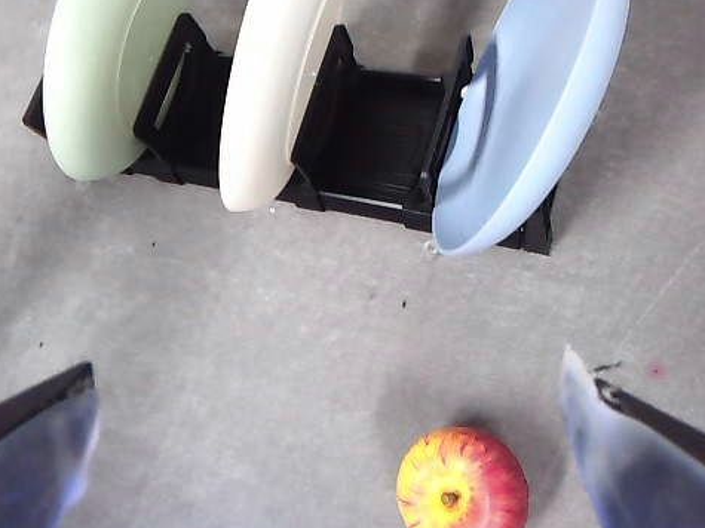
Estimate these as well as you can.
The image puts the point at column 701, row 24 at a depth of 45.8 cm.
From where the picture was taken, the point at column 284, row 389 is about 46.4 cm away.
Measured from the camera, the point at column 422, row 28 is 52.5 cm away.
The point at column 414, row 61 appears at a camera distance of 51.8 cm.
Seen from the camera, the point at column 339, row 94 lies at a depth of 50.8 cm.
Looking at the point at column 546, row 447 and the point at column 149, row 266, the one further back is the point at column 149, row 266.
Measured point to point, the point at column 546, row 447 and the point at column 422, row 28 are 32.3 cm apart.
